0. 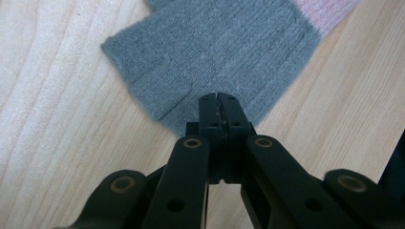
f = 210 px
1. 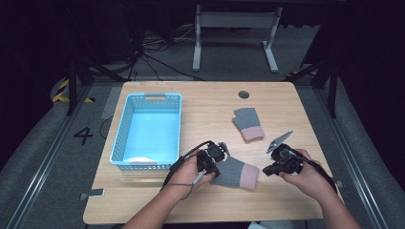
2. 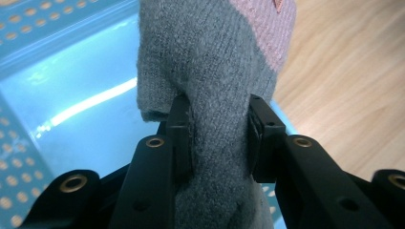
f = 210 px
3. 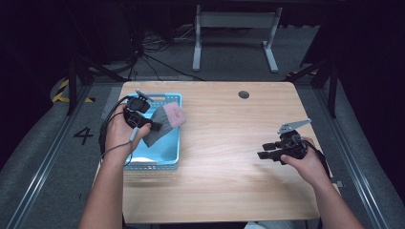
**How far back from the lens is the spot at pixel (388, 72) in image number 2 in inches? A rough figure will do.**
Approximately 12 in.

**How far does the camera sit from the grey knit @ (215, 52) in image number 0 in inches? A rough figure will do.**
Around 5 in.

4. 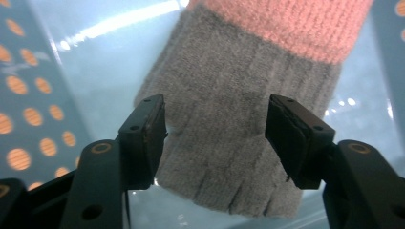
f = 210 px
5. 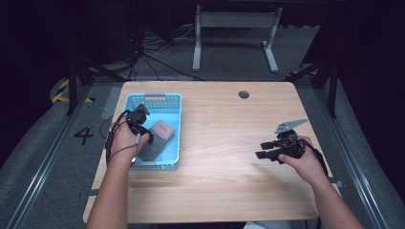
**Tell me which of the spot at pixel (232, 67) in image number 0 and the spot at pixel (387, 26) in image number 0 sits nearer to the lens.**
The spot at pixel (232, 67) in image number 0 is nearer.

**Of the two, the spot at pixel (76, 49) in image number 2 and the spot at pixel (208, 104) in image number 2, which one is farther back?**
The spot at pixel (76, 49) in image number 2, by depth.

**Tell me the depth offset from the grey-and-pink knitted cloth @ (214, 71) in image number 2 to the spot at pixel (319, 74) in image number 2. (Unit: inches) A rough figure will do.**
The spot at pixel (319, 74) in image number 2 is 8 in farther back.

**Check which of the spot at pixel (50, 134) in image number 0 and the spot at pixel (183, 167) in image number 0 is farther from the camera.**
The spot at pixel (50, 134) in image number 0 is further.

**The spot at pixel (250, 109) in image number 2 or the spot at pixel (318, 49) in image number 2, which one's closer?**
The spot at pixel (250, 109) in image number 2 is nearer.

